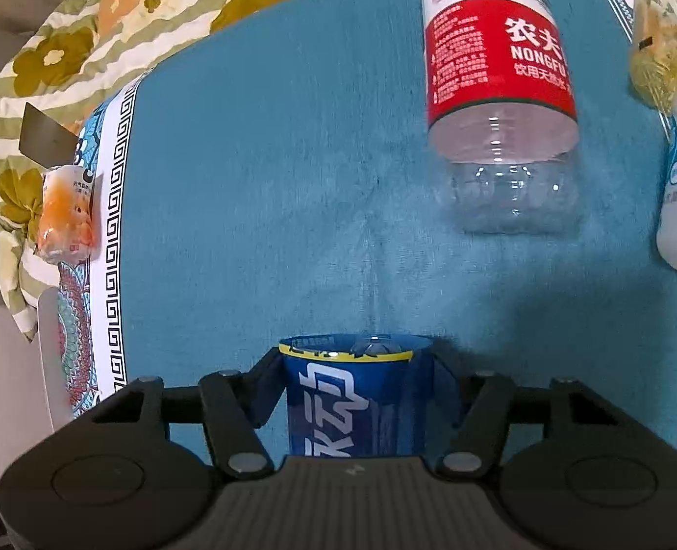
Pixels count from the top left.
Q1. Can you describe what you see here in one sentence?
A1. My black gripper is around a clear item with a blue label and white lettering over a blue-green cloth, with a red-labelled bottle lying further ahead and a few other items near the edges.

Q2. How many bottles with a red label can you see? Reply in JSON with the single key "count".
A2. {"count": 1}

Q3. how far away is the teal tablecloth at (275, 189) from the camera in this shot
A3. 20.8 centimeters.

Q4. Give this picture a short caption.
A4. Gripper holding a blue-labelled item

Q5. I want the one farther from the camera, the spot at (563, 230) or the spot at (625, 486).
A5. The spot at (563, 230).

